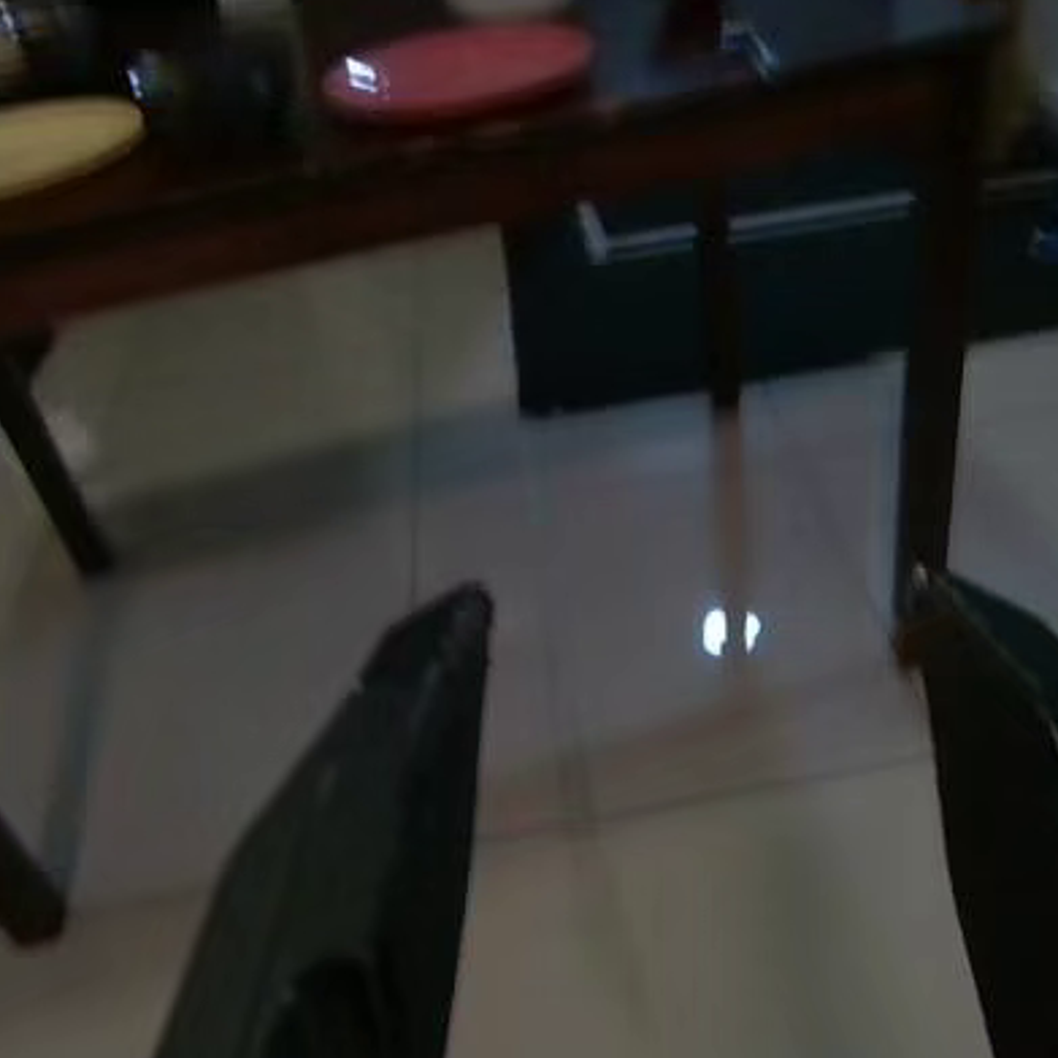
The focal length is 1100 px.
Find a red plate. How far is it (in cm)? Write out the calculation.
Position in the image: (477, 69)
Endpoints: (323, 93), (591, 54)
Apparent size = sqrt((591 - 323)^2 + (93 - 54)^2) = 271 px
Physical size: about 19.7 cm
Distance = focal length * physical size / apparent size = 1100 * 19.7 / 271 = 80.0 cm
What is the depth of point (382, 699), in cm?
8.5
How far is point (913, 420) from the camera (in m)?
0.982
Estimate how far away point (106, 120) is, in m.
0.828
